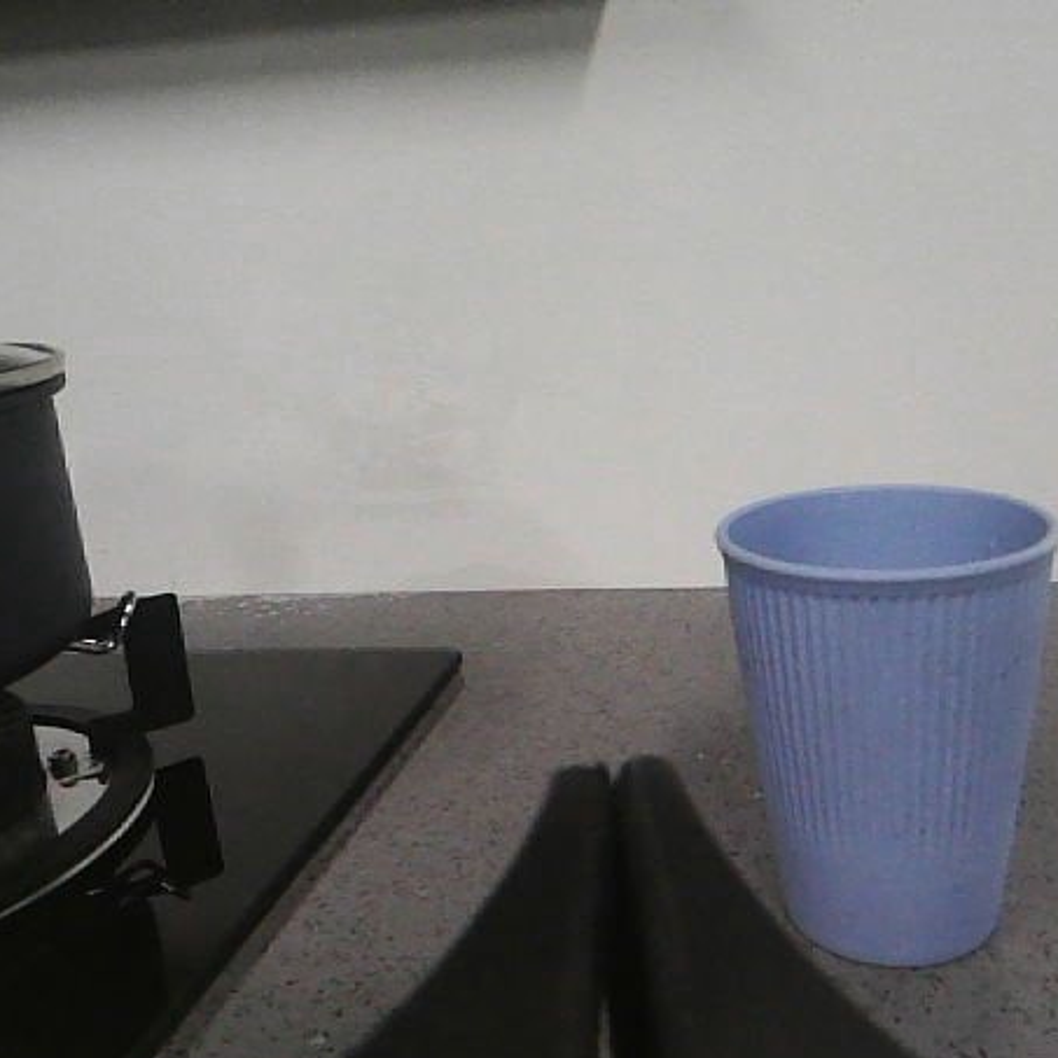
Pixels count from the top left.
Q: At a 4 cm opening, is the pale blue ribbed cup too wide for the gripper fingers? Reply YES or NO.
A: YES.
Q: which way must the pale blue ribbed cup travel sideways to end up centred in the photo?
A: Left.
